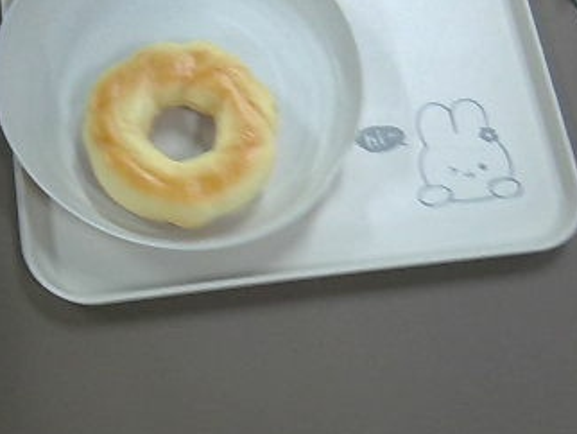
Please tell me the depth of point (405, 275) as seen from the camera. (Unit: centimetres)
Depth: 45.6 cm.
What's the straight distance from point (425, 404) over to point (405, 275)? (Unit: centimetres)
Somewhere around 7.1 cm.
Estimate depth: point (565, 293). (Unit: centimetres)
The depth is 46.3 cm.
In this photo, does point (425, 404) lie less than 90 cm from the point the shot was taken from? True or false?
True.
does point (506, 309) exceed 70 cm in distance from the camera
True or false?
False.
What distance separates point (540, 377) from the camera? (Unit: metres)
Roughly 0.444 m from the viewpoint.
